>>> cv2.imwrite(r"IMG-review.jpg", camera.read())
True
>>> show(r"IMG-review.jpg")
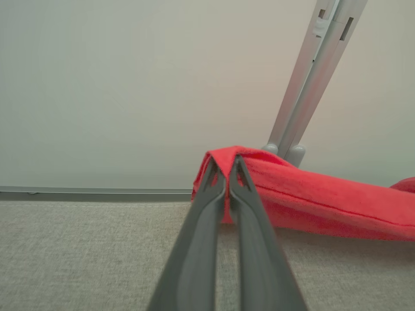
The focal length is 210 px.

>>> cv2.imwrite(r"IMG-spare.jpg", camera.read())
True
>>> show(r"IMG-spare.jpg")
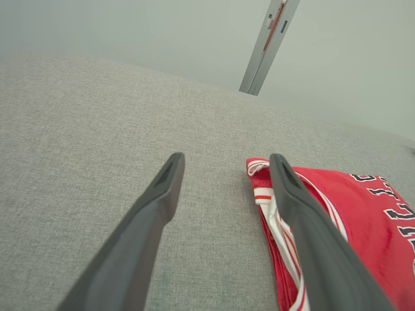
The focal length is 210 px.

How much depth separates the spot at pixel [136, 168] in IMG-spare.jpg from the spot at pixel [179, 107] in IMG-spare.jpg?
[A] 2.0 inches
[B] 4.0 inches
B
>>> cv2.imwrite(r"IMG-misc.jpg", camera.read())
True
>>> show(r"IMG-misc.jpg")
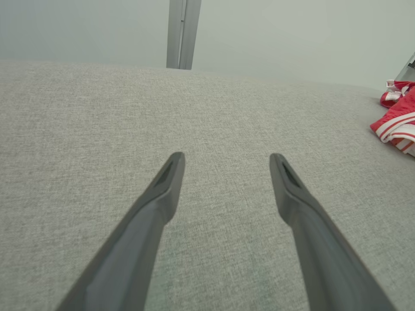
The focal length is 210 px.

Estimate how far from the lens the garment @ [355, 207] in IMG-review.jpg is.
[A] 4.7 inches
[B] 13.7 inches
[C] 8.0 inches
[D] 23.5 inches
A
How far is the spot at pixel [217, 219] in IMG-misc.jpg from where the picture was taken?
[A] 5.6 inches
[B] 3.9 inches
A
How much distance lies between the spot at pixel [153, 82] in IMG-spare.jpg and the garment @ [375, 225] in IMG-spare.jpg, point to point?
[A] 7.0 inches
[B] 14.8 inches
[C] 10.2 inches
B
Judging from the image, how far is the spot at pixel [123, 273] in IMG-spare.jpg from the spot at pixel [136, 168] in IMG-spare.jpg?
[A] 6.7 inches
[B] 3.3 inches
A
